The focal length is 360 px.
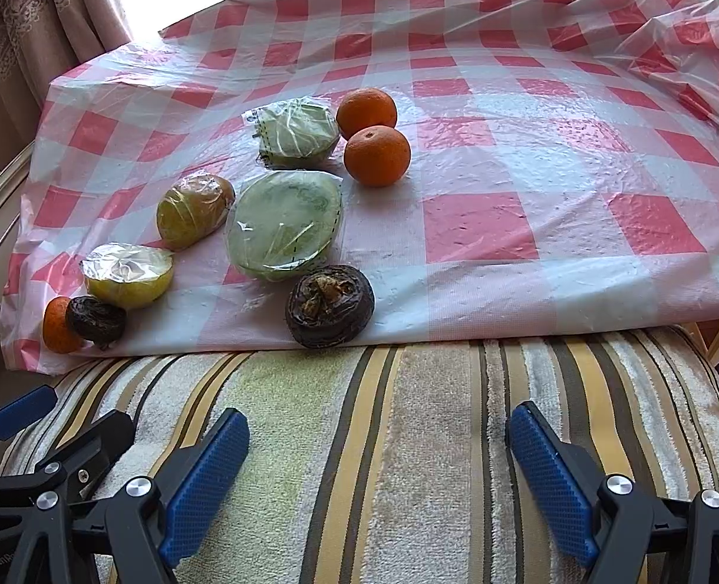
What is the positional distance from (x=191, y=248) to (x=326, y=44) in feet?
1.436

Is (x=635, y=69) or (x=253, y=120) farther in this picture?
(x=635, y=69)

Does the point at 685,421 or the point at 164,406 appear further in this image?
the point at 164,406

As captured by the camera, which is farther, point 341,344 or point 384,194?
point 384,194

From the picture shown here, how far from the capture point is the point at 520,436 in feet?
0.307

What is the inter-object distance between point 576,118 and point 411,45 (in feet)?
1.104

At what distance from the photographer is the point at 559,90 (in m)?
0.291

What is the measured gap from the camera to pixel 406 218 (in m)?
0.197

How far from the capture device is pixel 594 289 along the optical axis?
140 millimetres

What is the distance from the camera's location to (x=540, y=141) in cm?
22.7

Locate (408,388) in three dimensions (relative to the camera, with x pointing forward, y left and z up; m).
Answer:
(0.124, -0.017, -0.034)

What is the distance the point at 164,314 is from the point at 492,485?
0.633 feet

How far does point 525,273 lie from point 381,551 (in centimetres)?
13.4

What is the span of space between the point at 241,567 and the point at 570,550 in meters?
0.084

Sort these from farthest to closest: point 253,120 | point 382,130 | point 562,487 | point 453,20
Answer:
point 453,20
point 253,120
point 382,130
point 562,487

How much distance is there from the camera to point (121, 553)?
4.5 centimetres

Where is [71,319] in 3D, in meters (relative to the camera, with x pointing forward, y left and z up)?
(0.172, 0.179, -0.013)

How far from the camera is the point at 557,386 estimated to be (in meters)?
0.117

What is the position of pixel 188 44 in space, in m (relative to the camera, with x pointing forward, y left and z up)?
(0.487, 0.311, 0.448)

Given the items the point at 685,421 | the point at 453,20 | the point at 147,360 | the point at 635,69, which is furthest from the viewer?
the point at 453,20

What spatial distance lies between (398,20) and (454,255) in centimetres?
50.2

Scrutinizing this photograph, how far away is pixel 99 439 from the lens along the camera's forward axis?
0.109 m

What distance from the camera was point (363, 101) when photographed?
0.230 meters
